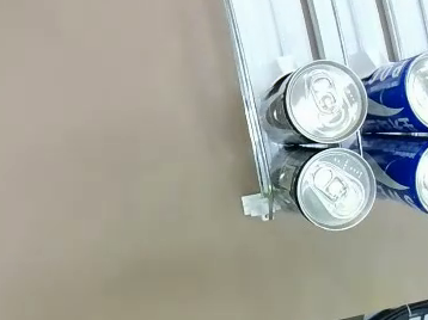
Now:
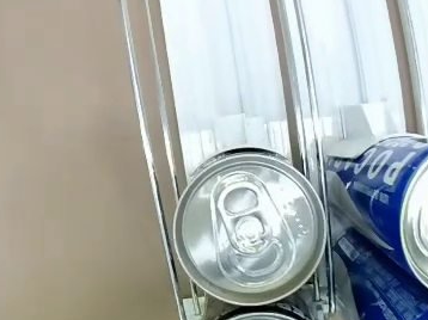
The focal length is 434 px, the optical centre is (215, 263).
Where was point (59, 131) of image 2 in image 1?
[149, 75]
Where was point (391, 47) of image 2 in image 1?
[377, 17]
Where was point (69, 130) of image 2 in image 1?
[157, 74]
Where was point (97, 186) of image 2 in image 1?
[180, 114]
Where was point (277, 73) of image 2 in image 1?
[305, 34]
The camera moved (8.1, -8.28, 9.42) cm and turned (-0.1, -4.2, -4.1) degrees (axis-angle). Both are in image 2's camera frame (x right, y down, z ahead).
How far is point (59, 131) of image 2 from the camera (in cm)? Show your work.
In image 1: (149, 75)
Lens distortion: too large to triangulate
Estimated depth: about 25.9 cm
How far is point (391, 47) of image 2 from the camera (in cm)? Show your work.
In image 1: (377, 17)
Lens distortion: too large to triangulate
Estimated depth: about 22.8 cm
